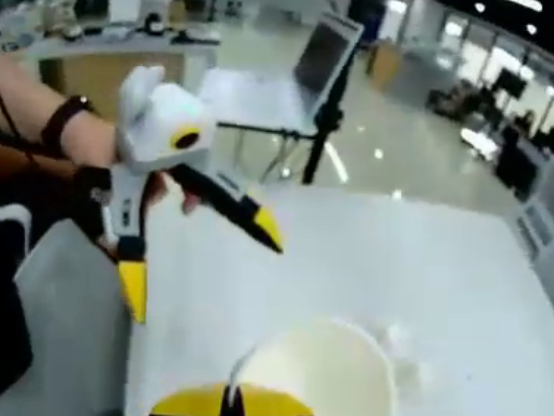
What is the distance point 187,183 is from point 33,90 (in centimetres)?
20.9

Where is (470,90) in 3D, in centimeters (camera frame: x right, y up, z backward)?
(323.7, 200.4, -414.9)

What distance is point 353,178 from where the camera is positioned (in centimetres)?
251.7

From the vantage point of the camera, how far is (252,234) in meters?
0.310

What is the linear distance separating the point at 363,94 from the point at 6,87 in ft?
15.378

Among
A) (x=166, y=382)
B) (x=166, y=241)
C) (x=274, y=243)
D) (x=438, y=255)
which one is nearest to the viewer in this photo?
(x=274, y=243)

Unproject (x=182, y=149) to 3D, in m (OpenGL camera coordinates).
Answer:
(-0.075, 0.049, -0.243)

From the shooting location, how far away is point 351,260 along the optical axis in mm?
598

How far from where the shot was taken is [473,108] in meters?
4.290

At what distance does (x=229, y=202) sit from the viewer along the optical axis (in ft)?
0.978

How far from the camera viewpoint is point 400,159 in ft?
10.091

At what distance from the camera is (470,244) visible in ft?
2.554

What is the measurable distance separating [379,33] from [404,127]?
1.854 metres

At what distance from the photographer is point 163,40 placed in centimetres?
171.3

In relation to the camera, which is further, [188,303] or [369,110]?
[369,110]

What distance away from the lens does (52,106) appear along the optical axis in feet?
0.821

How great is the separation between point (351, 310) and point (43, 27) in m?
6.409

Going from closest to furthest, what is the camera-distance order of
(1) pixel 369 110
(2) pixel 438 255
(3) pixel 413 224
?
(2) pixel 438 255
(3) pixel 413 224
(1) pixel 369 110

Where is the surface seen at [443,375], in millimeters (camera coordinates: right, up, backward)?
(315, -284, -447)

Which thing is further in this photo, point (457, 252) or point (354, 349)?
point (457, 252)

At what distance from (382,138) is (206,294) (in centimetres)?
329.2

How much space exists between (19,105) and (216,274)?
0.384 m

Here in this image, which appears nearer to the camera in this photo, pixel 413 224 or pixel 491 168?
pixel 413 224
